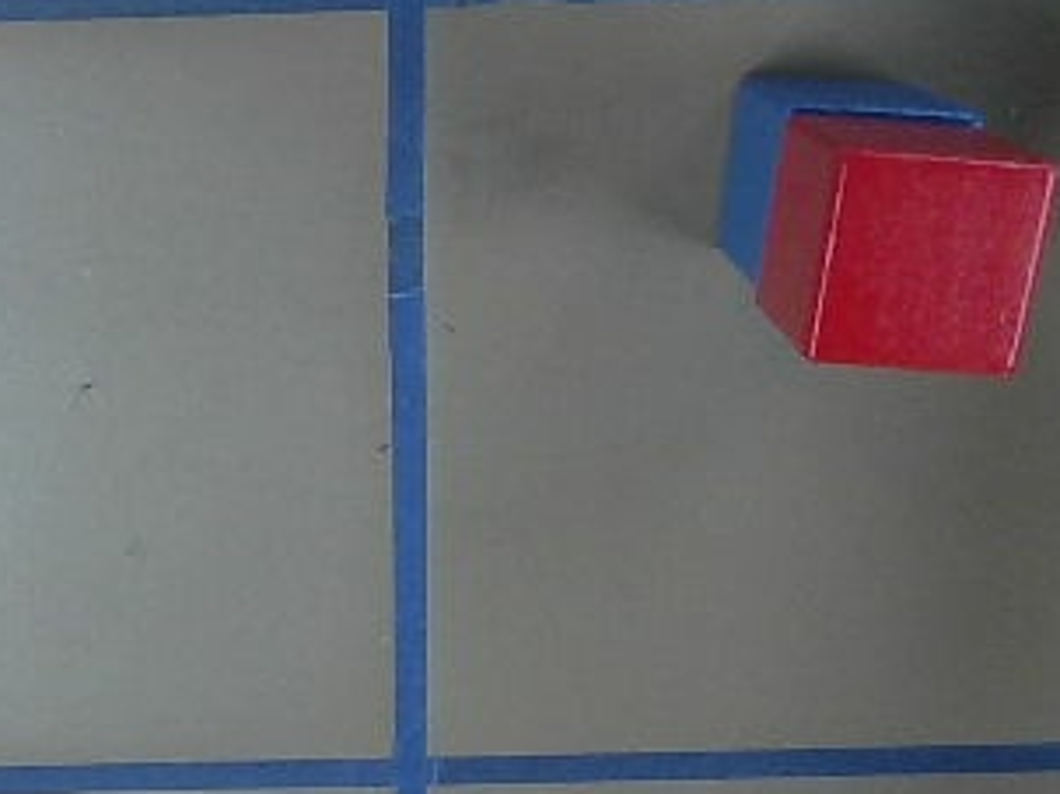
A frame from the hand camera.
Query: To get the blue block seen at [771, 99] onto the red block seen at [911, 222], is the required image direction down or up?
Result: Down
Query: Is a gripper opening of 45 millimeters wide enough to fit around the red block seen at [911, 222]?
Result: No
